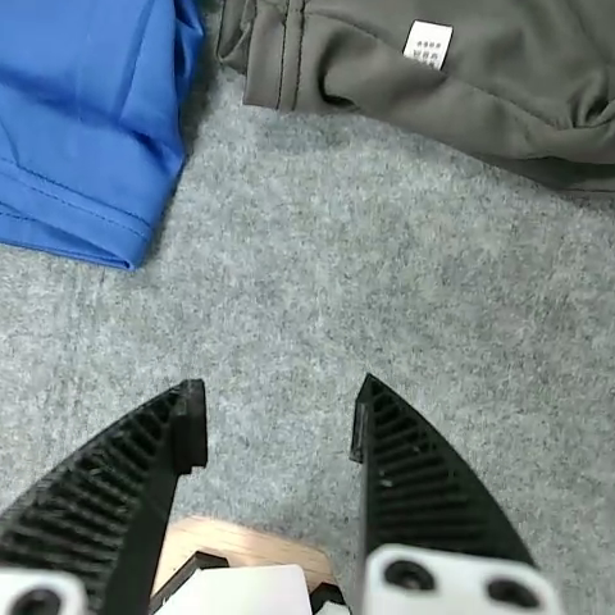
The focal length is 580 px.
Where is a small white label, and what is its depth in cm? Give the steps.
Location: (426, 41)
Endpoints: (407, 36), (447, 49)
Size in pixels = sqrt((447 - 407)^2 + (49 - 36)^2) = 42 px
True size ≈ 1.6 cm
Distance from the camera = focal length * true size / size in pixels = 580 * 1.6 / 42 = 22.1 cm
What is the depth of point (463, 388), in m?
0.232
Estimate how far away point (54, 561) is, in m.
0.079
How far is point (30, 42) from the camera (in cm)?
20.3
